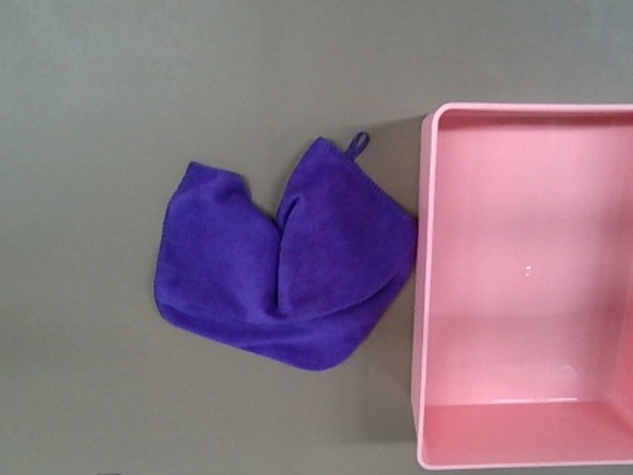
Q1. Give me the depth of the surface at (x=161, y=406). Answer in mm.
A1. 600

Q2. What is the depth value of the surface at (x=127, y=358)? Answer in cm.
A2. 58.8

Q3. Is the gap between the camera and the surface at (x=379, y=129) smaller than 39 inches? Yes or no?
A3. Yes.

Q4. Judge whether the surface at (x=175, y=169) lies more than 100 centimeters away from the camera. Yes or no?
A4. No.

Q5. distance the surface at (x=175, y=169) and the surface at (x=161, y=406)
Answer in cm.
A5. 25.0

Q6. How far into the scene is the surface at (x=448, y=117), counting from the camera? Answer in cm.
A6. 53.2

